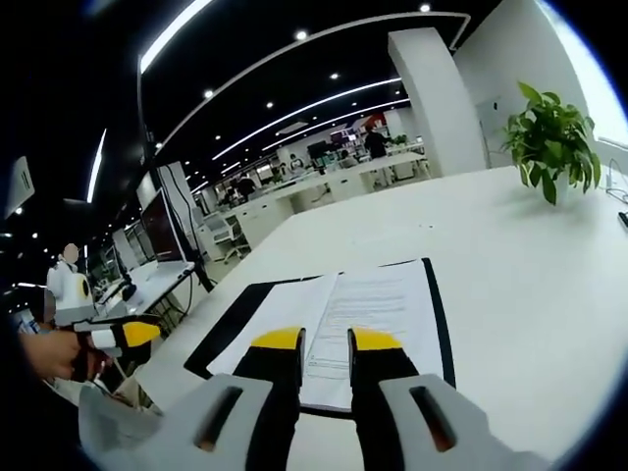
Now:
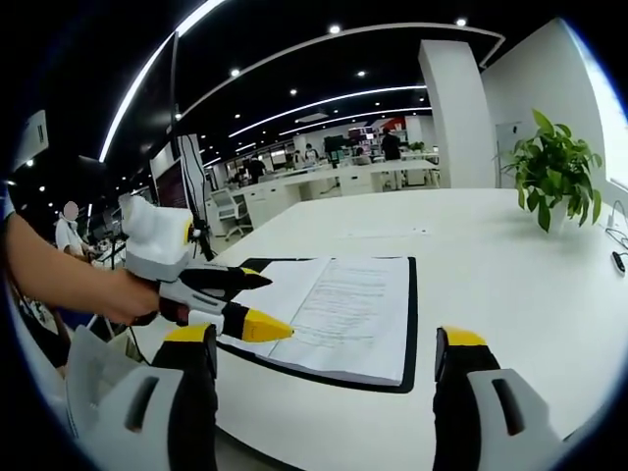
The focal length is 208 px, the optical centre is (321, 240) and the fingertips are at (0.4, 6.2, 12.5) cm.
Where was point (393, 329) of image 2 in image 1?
[424, 346]
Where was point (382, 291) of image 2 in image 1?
[402, 304]
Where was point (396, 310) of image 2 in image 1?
[422, 323]
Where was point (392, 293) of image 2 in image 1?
[414, 304]
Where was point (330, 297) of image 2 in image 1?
[346, 320]
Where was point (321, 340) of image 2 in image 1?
[344, 372]
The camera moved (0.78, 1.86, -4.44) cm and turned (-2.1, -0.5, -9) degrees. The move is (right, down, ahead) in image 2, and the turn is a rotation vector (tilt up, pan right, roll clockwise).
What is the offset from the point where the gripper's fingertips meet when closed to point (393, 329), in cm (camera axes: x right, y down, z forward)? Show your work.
Match in image 1: (424, 346)
Lens distortion: too large to triangulate
Depth ≈ 26.2 cm
Right of the camera ≈ 10.2 cm
Down from the camera ≈ 12.5 cm
From the fingertips = (right, down, depth) − fingertips = (10.2, 12.5, 26.2) − (0.4, 6.2, 12.5) = (9.8, 6.3, 13.7) cm
Between the fingers? no
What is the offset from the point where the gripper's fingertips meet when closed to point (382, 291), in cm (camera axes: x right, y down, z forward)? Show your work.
Match in image 1: (402, 304)
Lens distortion: too large to triangulate
Depth ≈ 34.8 cm
Right of the camera ≈ 10.6 cm
Down from the camera ≈ 9.1 cm
From the fingertips = (right, down, depth) − fingertips = (10.6, 9.1, 34.8) − (0.4, 6.2, 12.5) = (10.2, 2.9, 22.3) cm
Between the fingers? no
